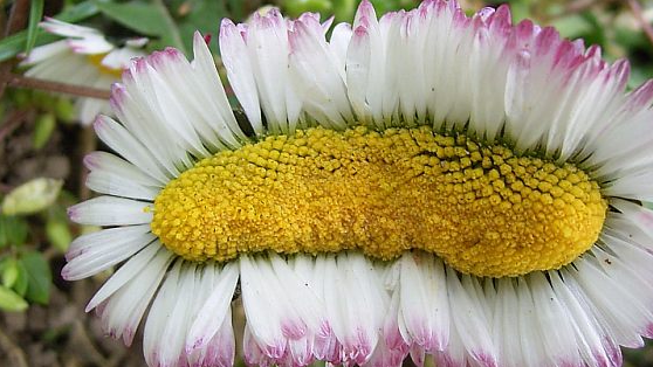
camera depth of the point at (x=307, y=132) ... 0.079 m
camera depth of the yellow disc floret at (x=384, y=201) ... 0.077 m
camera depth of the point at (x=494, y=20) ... 0.073 m
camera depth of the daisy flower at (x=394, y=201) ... 0.077 m
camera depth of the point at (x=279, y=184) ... 0.077 m
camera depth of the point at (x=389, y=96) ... 0.077 m
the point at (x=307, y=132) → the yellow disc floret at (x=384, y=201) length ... 0.007 m
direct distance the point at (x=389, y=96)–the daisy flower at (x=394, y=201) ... 0.006 m
